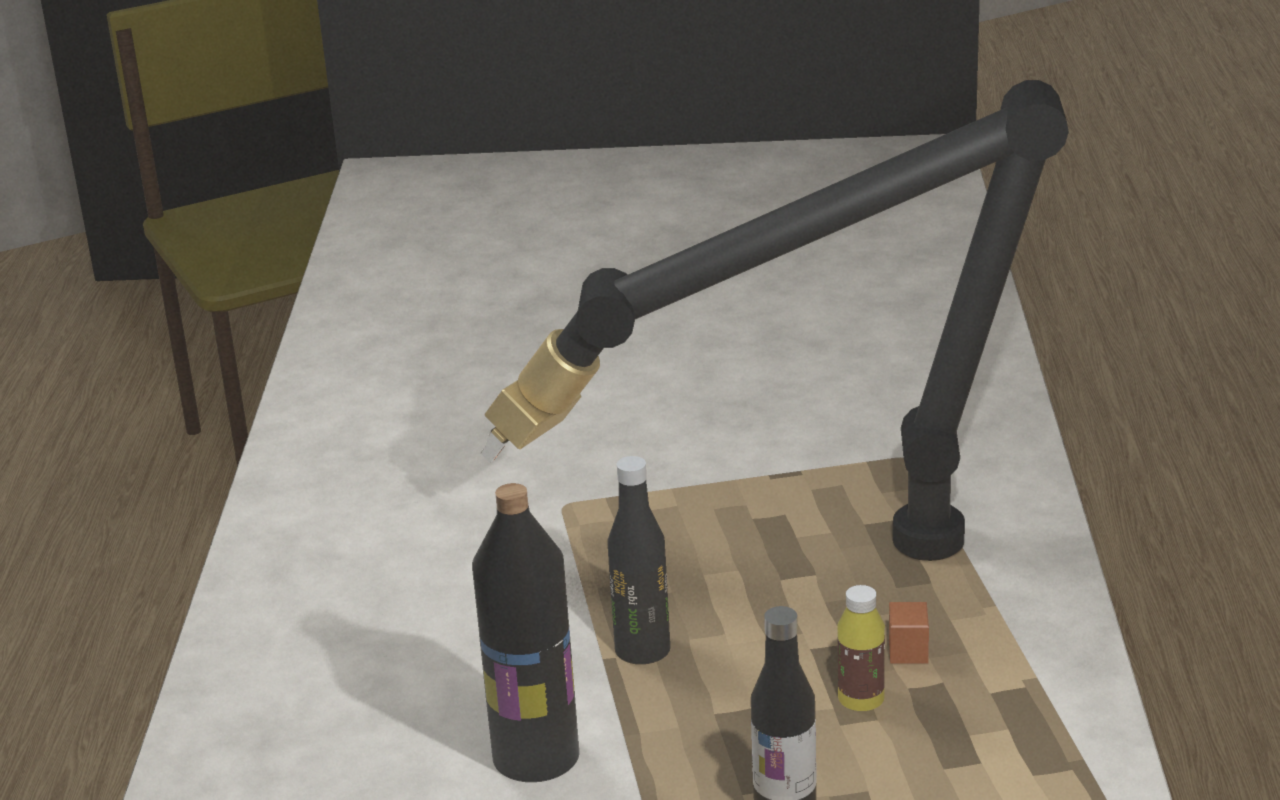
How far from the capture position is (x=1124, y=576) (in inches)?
142.35

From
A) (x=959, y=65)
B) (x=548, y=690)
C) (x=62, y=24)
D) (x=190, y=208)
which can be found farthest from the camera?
(x=62, y=24)

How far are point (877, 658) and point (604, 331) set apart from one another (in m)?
0.443

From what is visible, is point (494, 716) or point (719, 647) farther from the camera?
point (719, 647)

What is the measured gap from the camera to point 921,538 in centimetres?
242.2

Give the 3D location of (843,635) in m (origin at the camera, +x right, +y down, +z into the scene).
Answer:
(0.204, 0.237, 2.172)

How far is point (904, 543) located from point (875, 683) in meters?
0.282

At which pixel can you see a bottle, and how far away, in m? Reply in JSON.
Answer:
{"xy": [637, 571], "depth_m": 2.237}

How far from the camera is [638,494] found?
2.211 metres

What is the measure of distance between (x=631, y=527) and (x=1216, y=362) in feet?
7.626

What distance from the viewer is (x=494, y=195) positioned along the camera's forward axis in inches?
133.66

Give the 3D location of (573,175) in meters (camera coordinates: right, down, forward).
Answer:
(-0.106, -0.358, 3.448)

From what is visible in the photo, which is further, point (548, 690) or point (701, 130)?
point (701, 130)

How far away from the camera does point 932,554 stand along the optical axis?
7.971 ft

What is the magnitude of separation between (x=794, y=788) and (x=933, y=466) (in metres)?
0.495

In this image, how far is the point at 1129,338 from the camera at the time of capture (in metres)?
4.344

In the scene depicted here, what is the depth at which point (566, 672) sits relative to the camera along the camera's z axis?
210.0cm

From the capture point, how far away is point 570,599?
7.909ft
